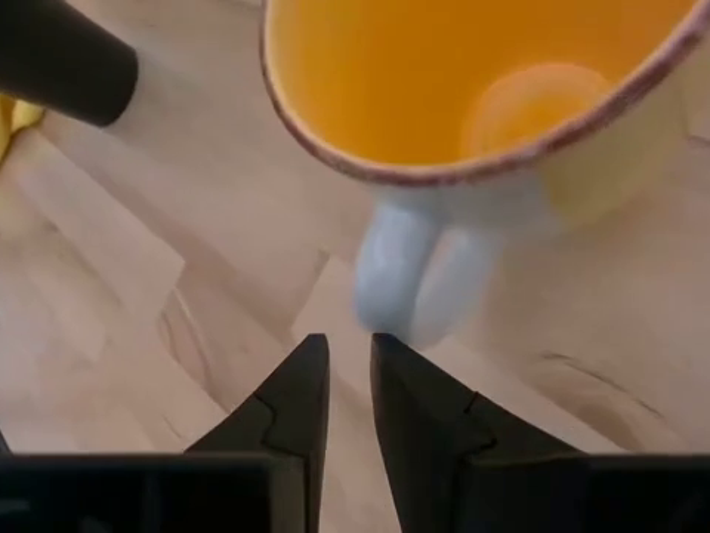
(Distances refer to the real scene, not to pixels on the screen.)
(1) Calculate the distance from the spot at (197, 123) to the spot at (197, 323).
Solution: My estimate is 11.4 cm.
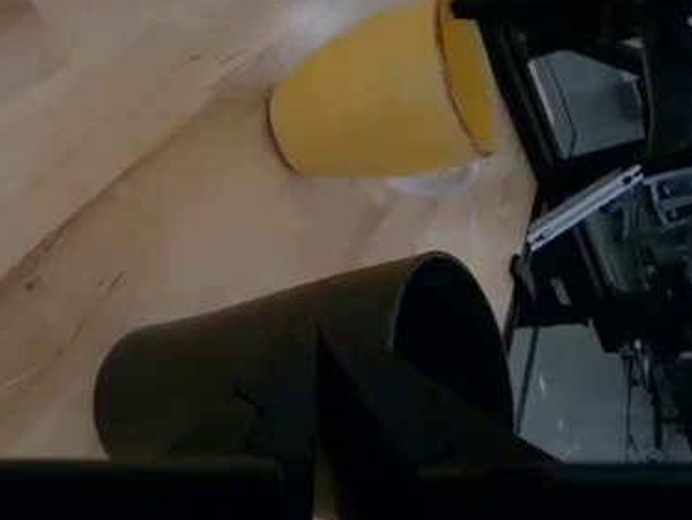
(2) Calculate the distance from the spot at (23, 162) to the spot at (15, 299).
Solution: My estimate is 5.1 cm.
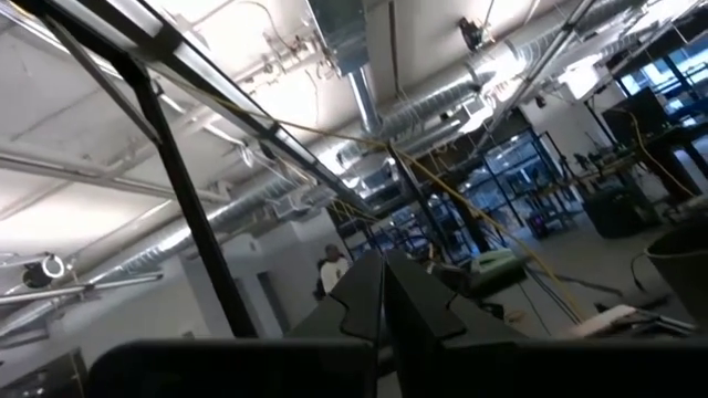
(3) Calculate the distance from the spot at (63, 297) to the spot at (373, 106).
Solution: My estimate is 460.6 cm.
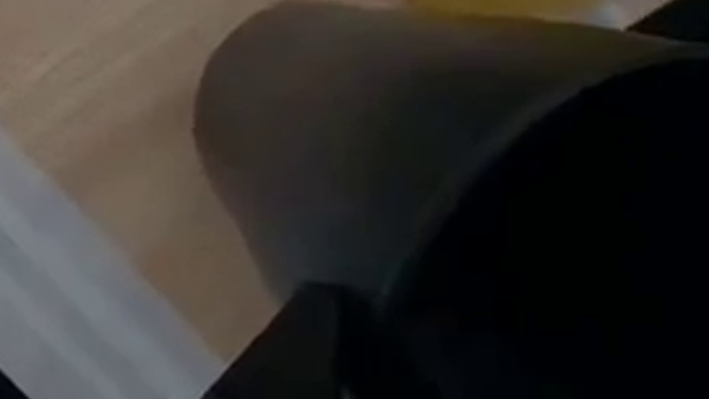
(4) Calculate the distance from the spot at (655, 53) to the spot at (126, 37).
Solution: My estimate is 15.3 cm.
